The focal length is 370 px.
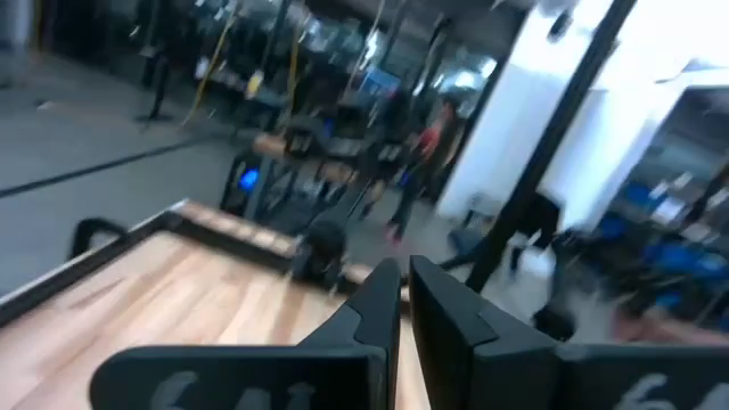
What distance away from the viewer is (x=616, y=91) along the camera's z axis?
142.93 inches

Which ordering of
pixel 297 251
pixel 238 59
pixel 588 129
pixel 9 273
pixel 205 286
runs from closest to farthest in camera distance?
pixel 205 286
pixel 297 251
pixel 9 273
pixel 588 129
pixel 238 59

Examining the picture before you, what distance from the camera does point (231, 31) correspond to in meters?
4.163

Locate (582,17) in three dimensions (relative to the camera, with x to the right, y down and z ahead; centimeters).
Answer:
(229.4, -204.7, 389.6)

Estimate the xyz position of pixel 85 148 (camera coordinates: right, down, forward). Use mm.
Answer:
(-2261, -487, 2929)

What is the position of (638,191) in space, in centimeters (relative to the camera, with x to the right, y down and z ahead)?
(310.8, -20.0, 419.3)

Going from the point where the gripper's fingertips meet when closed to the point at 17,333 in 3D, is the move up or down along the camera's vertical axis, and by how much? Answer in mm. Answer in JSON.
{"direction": "down", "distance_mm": 142}

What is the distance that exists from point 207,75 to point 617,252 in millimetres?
5186

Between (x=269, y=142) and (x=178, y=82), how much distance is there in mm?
3437

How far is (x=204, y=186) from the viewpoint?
323.4 cm

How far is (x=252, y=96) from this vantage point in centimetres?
386.1

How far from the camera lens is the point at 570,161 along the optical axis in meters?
3.901

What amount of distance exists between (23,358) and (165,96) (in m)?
4.978

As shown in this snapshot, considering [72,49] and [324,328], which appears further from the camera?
[72,49]

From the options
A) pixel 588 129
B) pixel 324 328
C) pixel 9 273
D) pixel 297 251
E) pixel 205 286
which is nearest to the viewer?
pixel 324 328

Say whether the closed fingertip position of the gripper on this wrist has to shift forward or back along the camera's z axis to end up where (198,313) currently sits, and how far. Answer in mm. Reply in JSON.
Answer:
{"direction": "forward", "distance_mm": 527}

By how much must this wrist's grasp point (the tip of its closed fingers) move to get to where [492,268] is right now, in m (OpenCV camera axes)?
(0.280, 0.118, 0.747)

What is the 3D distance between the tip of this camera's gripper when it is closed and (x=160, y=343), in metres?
0.573

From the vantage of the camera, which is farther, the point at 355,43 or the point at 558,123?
the point at 355,43

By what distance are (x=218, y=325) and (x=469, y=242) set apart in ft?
8.738

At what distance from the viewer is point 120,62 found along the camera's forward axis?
4590 millimetres

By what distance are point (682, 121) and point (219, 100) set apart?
17.460 feet

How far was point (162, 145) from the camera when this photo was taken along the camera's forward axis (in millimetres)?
3609

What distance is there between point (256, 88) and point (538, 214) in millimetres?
2987

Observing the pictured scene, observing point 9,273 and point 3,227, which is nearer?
point 9,273

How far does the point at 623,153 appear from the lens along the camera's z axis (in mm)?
3657

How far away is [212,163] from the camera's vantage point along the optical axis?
149.05 inches
